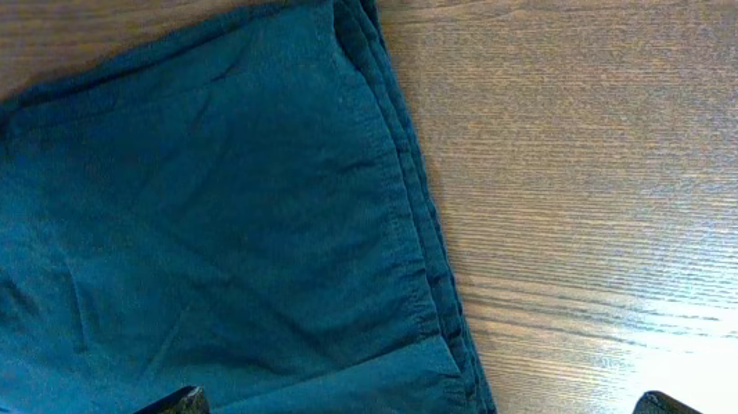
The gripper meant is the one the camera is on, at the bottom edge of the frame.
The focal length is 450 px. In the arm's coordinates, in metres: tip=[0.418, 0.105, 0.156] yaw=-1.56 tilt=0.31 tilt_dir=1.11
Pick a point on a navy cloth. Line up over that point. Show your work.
Navy cloth: at (213, 254)
Spot straight below the gripper: (505, 228)
Gap right in the image ~ -0.187 m
Gap up in the image ~ -0.027 m
Image right, in the arm's axes = (cos(yaw), sin(yaw)) = (cos(-1.56), sin(-1.56)) = (0.011, -1.000)
Image up, in the arm's axes = (-sin(yaw), cos(yaw)) = (1.000, 0.011)
Move = gap right * image right + gap up * image up = -0.187 * (0.011, -1.000) + (-0.027) * (1.000, 0.011) = (-0.029, 0.187) m
New position = tip + move = (0.418, 0.105) + (-0.029, 0.187) = (0.389, 0.292) m
Distance to move = sqrt((-0.029)**2 + 0.187**2) = 0.189 m
Lined up before moving (within 0.02 m)? 0.189 >= 0.02, so no
